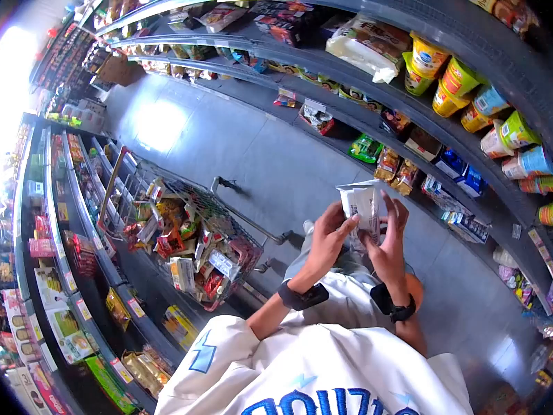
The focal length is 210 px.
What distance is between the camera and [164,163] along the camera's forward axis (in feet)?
6.91

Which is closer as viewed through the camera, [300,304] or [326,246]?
[326,246]

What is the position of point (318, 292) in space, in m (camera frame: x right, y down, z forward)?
(0.079, 0.161, 0.375)

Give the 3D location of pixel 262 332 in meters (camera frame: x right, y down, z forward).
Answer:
(-0.026, 0.227, 0.336)

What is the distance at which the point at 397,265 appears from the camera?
0.29 metres

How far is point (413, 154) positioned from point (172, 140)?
7.538 feet

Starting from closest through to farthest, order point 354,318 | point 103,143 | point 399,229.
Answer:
point 399,229
point 354,318
point 103,143

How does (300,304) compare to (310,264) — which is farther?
(300,304)

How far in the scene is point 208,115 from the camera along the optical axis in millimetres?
1866

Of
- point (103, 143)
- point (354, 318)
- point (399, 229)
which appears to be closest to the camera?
point (399, 229)

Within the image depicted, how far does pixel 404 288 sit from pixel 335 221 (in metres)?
0.17

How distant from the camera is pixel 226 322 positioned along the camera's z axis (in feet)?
1.02

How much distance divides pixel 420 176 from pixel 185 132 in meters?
2.18

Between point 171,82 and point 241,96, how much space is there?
1085mm

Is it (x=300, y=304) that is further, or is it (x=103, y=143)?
(x=103, y=143)

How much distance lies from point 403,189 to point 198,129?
193.3cm

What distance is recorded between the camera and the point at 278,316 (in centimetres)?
34.5

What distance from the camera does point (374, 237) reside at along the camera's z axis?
34.4 centimetres

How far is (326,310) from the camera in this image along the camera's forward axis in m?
0.38

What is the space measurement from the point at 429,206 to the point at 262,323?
3.945ft

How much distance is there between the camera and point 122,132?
241.7cm

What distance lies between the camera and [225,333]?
0.937ft

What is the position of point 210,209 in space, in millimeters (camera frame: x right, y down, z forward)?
(-308, 8, 956)
